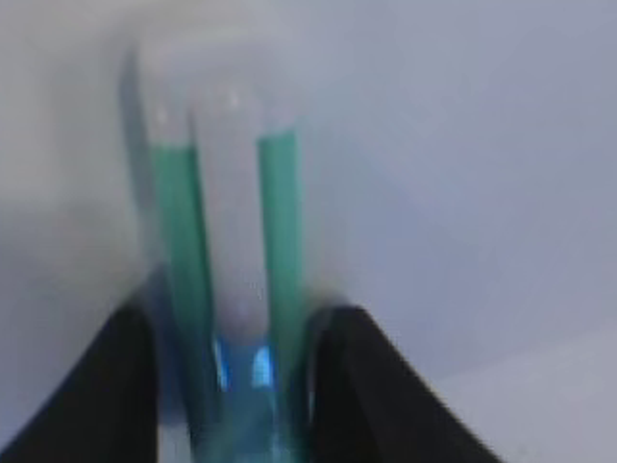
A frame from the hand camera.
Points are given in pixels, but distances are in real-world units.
The estimated distance from point x=339, y=25 to point x=260, y=456 is 0.053 m.
The scene depth at point x=318, y=39 is 0.102 m.
Point x=339, y=25 has a depth from the camera of 0.102 m.
Point x=441, y=427 sits 0.091 m from the camera.
Point x=308, y=327 lies at roughly 0.120 m from the camera.
Of the pair point x=398, y=16 and point x=493, y=304, the one farther out is point x=493, y=304.
The camera sees point x=260, y=456 at a depth of 0.118 m.
Measured point to point, point x=441, y=427 and point x=318, y=39 are 0.042 m apart.
